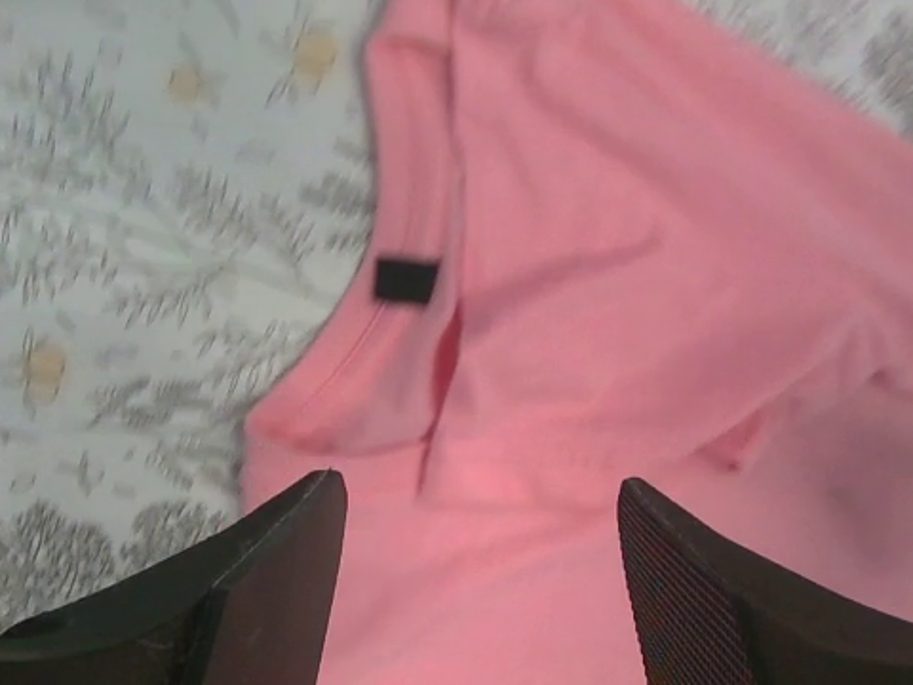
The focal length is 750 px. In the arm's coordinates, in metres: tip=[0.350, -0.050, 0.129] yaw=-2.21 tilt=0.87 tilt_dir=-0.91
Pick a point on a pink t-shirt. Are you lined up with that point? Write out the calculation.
Pink t-shirt: pixel (714, 290)
Where the gripper would land if lowered straight down: (376, 438)
Offset right in the picture ≈ 0.127 m
Offset up in the picture ≈ 0.055 m
Picture right, in the arm's axes = (cos(yaw), sin(yaw)) = (cos(-2.21), sin(-2.21)) = (-0.597, -0.803)
Picture up, in the arm's axes = (-sin(yaw), cos(yaw)) = (0.803, -0.597)
Move = offset right · picture right + offset up · picture up = 0.127 · (-0.597, -0.803) + 0.055 · (0.803, -0.597) = (-0.032, -0.135) m
Goal = tip + move = (0.350, -0.050) + (-0.032, -0.135) = (0.318, -0.185) m
Length of the move = √((-0.032)² + (-0.135)²) = 0.139 m
Lined up (within 0.02 m)? 0.139 ≥ 0.02, so no
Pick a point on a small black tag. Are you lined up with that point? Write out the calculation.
Small black tag: pixel (402, 280)
Where the gripper would land if lowered straight down: (376, 438)
Offset right in the picture ≈ 0.007 m
Offset up in the picture ≈ 0.054 m
Picture right, in the arm's axes = (cos(yaw), sin(yaw)) = (cos(-2.21), sin(-2.21)) = (-0.597, -0.803)
Picture up, in the arm's axes = (-sin(yaw), cos(yaw)) = (0.803, -0.597)
Move = offset right · picture right + offset up · picture up = 0.007 · (-0.597, -0.803) + 0.054 · (0.803, -0.597) = (0.039, -0.038) m
Goal = tip + move = (0.350, -0.050) + (0.039, -0.038) = (0.389, -0.088) m
Length of the move = √(0.039² + (-0.038)²) = 0.054 m
Lined up (within 0.02 m)? 0.054 ≥ 0.02, so no
